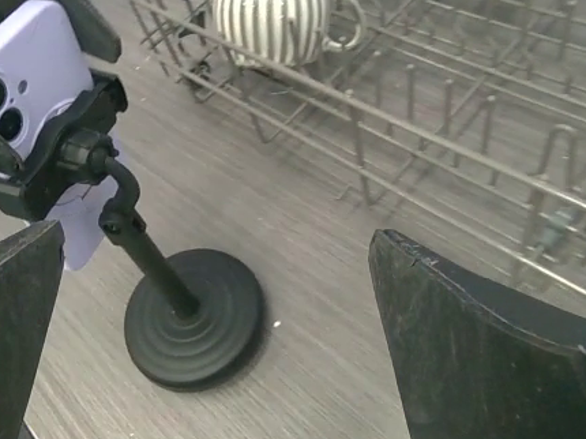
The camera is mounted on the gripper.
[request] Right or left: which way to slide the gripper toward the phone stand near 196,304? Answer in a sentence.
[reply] Relative to my fingers, the phone stand near 196,304 is on my left.
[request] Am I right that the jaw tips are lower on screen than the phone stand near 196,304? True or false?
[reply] False.
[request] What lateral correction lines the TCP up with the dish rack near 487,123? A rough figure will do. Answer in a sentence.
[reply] The TCP must translate sideways to align with the dish rack near 487,123, by 0.22 metres right.
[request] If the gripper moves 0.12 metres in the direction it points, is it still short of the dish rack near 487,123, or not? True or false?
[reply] true
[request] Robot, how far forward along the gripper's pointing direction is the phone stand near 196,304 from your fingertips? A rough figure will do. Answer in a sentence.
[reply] The approach-axis offset between the TCP and the phone stand near 196,304 is 0.10 metres.
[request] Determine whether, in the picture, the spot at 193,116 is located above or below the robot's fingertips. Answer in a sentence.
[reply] The spot at 193,116 appears above the robot's fingertips in the picture.
